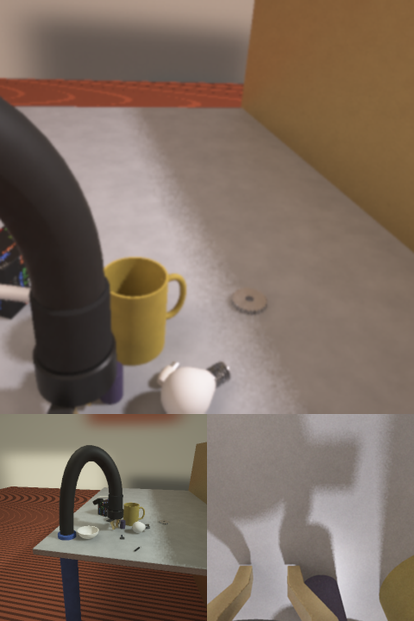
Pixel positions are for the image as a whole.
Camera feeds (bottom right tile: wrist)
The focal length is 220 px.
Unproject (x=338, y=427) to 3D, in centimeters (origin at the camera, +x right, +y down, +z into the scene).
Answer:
(1.4, -4.6, 11.8)

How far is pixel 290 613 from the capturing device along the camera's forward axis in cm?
19.3

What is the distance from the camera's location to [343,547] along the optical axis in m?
0.16

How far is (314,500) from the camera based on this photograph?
0.453 ft

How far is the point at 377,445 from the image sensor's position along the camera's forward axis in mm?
125

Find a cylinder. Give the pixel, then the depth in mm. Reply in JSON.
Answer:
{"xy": [329, 594], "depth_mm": 156}

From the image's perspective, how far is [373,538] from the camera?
0.16 m

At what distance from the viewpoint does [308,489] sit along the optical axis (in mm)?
134

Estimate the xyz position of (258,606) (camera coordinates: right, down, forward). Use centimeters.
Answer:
(-4.4, 7.4, 18.5)

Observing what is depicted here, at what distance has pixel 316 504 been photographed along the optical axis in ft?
0.46

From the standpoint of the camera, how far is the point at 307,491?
13.5cm
